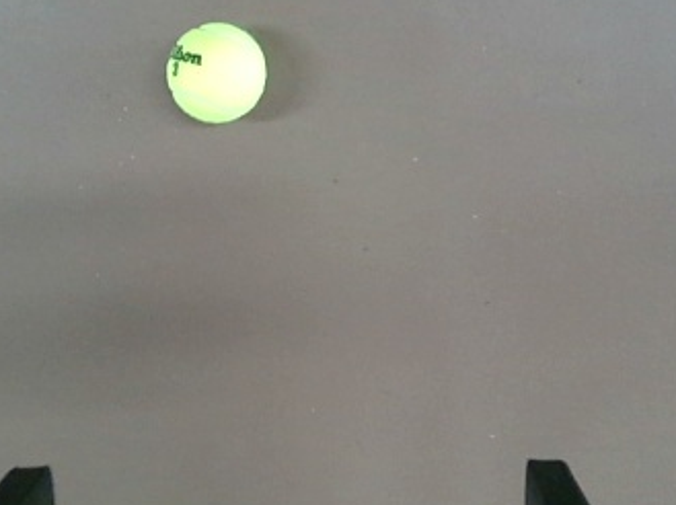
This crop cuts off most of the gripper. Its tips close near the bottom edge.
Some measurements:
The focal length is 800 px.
How far forward must the end effector still travel before its fingertips draw even with the ball seen at (218, 60)? Use a full sentence.
The approach-axis offset between the TCP and the ball seen at (218, 60) is 14.7in.
Give me the in-plane correction for aiming the gripper at the ball seen at (218, 60). Use a full sentence.
In the wrist camera view, aligning the jaws with the ball seen at (218, 60) takes a move of 2.9in to the left and 4.3in up.
